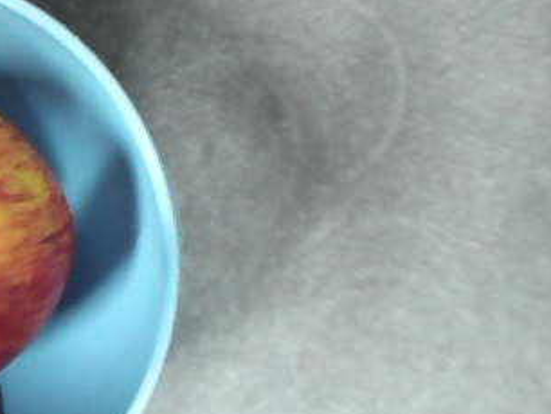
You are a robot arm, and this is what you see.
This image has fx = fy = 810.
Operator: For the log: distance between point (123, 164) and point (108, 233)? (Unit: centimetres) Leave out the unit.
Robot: 2.1
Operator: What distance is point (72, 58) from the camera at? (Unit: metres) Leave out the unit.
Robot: 0.163
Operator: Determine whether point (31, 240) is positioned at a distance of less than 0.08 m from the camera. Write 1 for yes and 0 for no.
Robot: 0
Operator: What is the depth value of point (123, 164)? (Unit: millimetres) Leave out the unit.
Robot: 201
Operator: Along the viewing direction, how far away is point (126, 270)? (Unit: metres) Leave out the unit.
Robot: 0.207
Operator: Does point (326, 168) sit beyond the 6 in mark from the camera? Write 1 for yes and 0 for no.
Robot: 1
